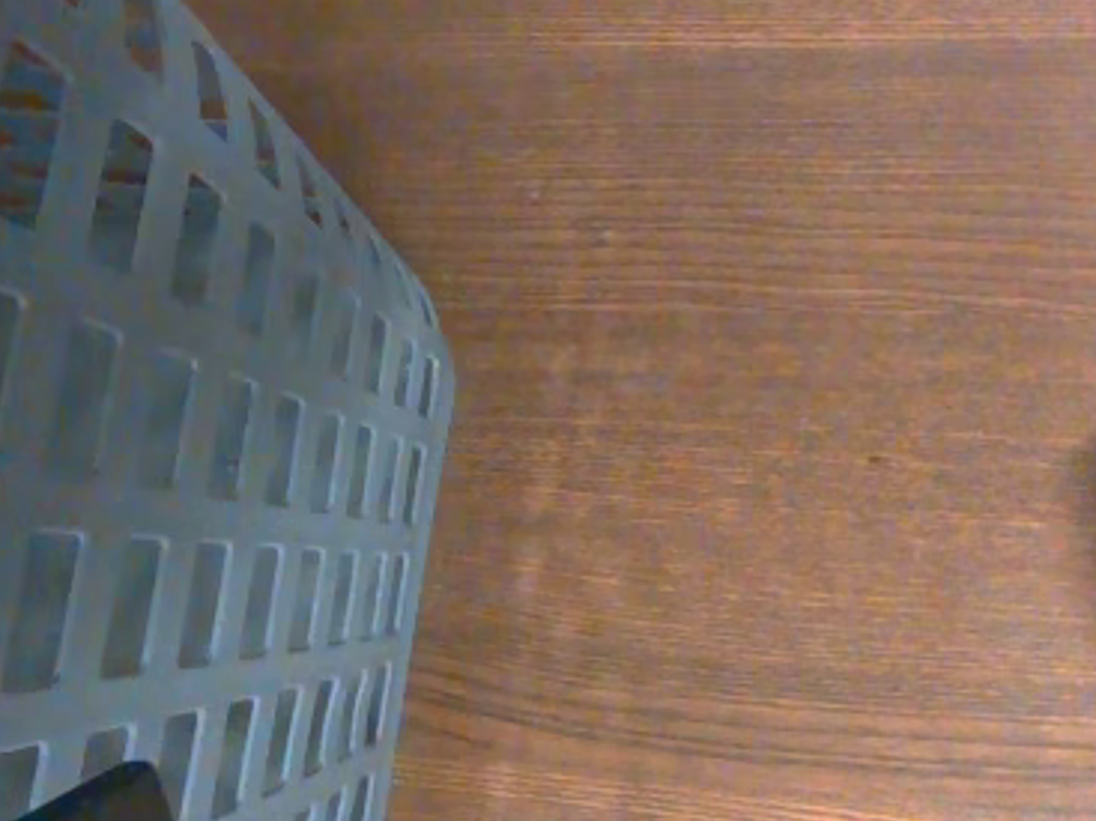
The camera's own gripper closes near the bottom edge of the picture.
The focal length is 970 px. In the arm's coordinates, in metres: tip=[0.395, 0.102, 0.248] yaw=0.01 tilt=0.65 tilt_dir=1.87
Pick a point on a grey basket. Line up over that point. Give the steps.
Grey basket: at (82, 568)
Going straight down, the gripper lands at: (811, 677)
Error right in the picture ≈ -0.116 m
Error up in the picture ≈ 0.027 m
Picture right, in the arm's axes = (cos(yaw), sin(yaw)) = (cos(0.01), sin(0.01)) = (1.000, 0.010)
Picture up, in the arm's axes = (-sin(yaw), cos(yaw)) = (-0.010, 1.000)
Move = error right × picture right + error up × picture up = -0.116 × (1.000, 0.010) + 0.027 × (-0.010, 1.000) = (-0.116, 0.026) m
Goal = tip + move = (0.395, 0.102) + (-0.116, 0.026) = (0.279, 0.128) m
Distance to move = √((-0.116)² + 0.026²) = 0.119 m
Lined up before the move (within 0.02 m)? 0.119 ≥ 0.02, so no
